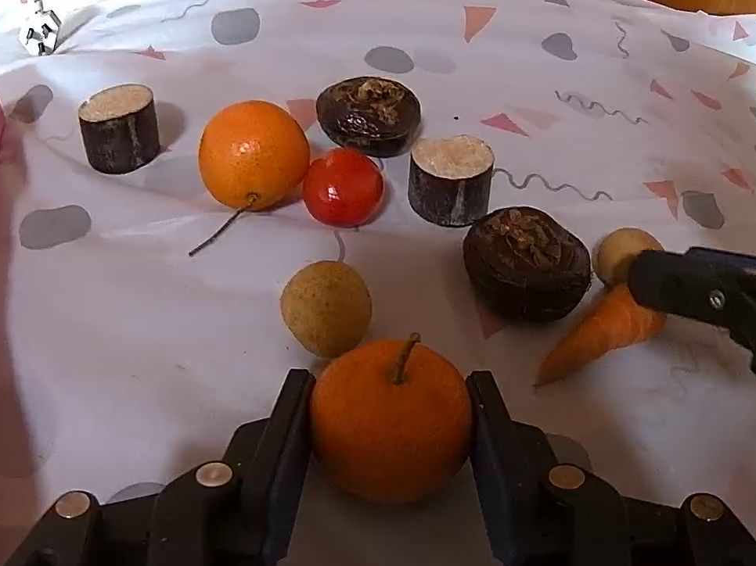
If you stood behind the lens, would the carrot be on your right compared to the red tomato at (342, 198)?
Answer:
Yes.
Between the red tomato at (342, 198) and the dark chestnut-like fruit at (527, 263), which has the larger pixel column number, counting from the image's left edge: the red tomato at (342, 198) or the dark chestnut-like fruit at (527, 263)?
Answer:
The dark chestnut-like fruit.
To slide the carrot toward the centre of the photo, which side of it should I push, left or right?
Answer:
Right.
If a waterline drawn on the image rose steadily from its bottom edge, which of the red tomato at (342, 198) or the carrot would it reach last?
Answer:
The red tomato.
